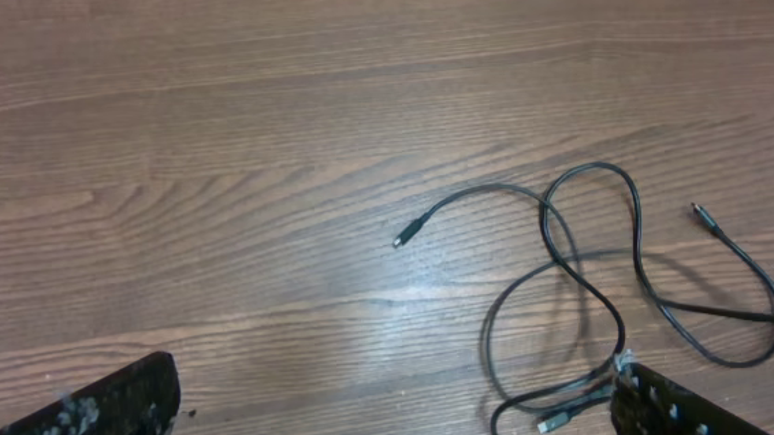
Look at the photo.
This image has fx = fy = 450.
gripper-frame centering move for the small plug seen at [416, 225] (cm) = right 1.1; down 10.3
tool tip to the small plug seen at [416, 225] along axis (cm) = 28.5
